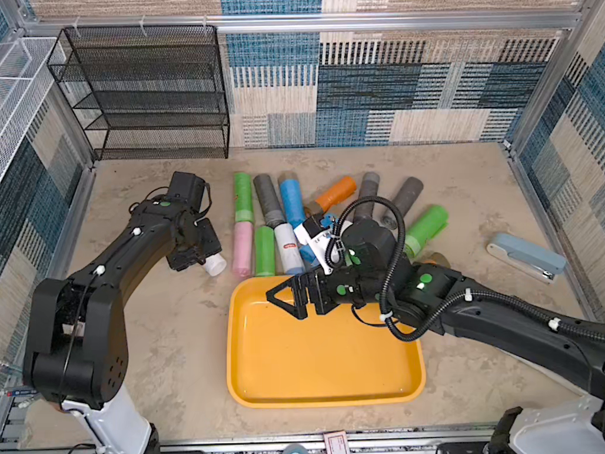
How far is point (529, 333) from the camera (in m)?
0.492
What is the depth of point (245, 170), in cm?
119.4
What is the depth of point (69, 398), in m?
0.514
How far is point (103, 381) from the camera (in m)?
0.470
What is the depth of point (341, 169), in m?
1.199
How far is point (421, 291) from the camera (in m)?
0.580
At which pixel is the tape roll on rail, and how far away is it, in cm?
(286, 451), 76.6 cm
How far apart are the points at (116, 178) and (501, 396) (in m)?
1.014
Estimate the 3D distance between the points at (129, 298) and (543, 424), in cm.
56.5
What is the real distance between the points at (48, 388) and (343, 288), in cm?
39.4
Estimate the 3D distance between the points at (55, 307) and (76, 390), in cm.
9.0
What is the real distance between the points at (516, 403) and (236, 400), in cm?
51.2
